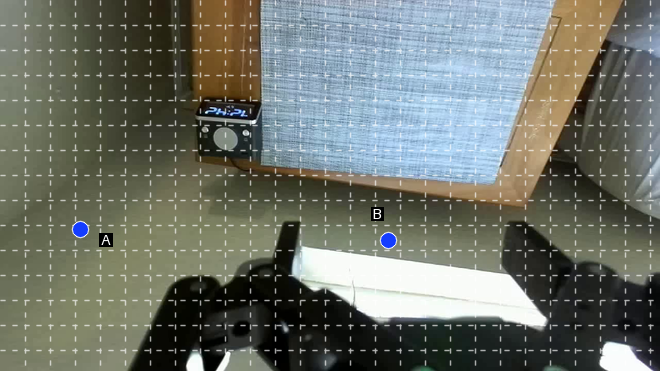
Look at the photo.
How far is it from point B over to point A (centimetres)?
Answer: Measured point to point, point B and point A are 53.2cm apart.
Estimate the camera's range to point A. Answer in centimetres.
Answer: The camera is separated from point A by 63.2cm.
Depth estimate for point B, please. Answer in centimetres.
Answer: Point B lies at roughly 71.4cm from the camera.
